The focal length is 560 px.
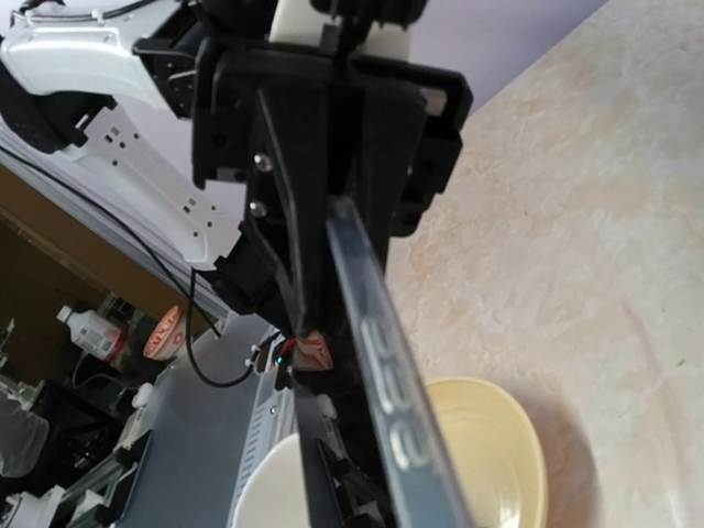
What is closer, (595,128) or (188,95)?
(188,95)

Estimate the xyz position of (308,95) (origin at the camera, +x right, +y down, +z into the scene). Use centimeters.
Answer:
(-1.2, -5.3, 17.0)

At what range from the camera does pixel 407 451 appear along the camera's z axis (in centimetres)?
8.0

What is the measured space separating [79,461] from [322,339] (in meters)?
3.65

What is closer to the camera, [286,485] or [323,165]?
[323,165]

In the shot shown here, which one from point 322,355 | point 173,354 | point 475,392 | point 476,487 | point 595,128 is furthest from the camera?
point 173,354

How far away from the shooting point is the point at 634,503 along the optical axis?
0.25 metres

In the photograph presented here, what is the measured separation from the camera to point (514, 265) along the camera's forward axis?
1.453 feet

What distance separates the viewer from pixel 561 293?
380 millimetres

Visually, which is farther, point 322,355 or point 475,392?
point 475,392

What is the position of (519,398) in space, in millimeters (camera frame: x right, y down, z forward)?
(113, 88, 352)

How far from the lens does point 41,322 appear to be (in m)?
4.36

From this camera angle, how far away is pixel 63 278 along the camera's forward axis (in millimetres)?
5072

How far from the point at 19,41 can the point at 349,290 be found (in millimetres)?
388

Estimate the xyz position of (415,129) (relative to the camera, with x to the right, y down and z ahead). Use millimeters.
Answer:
(22, -43, 176)

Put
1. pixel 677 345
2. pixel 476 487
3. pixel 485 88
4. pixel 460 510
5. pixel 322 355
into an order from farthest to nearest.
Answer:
pixel 485 88
pixel 476 487
pixel 677 345
pixel 322 355
pixel 460 510

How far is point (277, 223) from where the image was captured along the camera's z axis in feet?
0.64

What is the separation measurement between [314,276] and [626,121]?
393 millimetres

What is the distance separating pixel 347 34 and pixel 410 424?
14.4 centimetres

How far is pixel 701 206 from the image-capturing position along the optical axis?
0.32 metres

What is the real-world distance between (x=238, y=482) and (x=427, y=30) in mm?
572

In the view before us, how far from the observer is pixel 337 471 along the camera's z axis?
136 millimetres

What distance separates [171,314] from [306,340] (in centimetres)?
95.7
